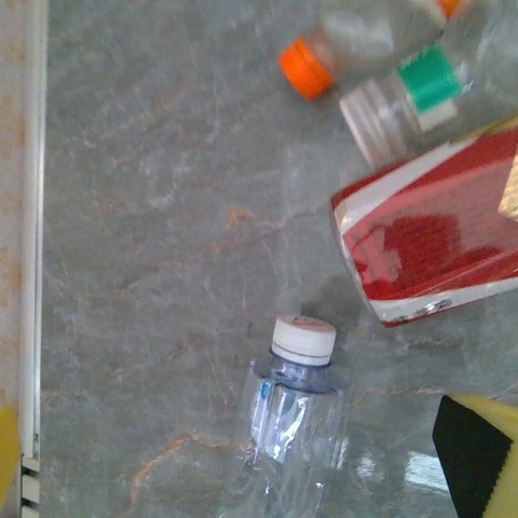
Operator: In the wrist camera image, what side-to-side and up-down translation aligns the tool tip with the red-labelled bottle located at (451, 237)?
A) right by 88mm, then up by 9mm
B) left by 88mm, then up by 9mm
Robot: A) right by 88mm, then up by 9mm
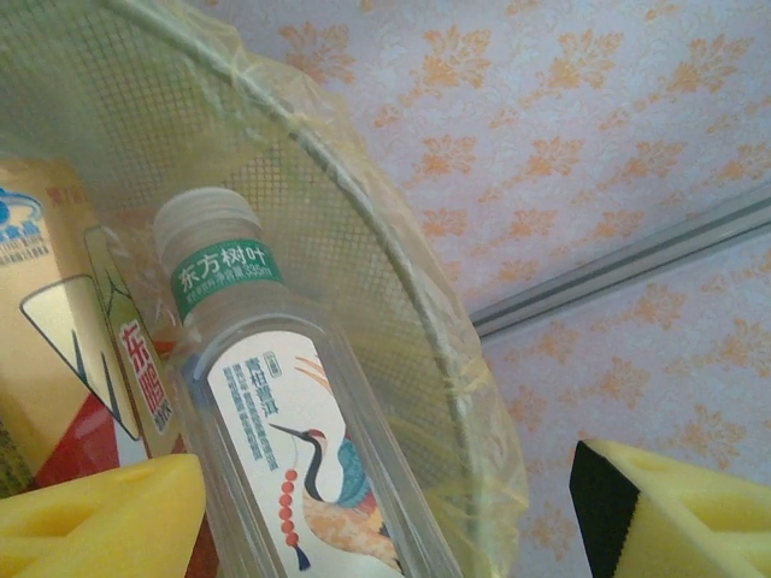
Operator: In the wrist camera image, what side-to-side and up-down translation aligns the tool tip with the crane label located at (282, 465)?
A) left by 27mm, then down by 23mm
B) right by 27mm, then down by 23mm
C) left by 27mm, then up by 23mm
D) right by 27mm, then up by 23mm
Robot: A) left by 27mm, then down by 23mm
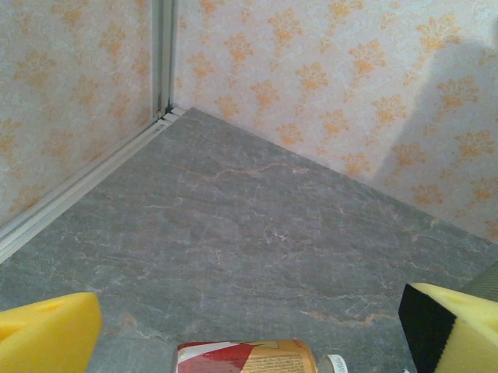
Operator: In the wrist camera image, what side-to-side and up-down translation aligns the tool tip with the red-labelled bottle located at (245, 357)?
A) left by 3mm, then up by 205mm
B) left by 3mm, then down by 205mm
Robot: B) left by 3mm, then down by 205mm
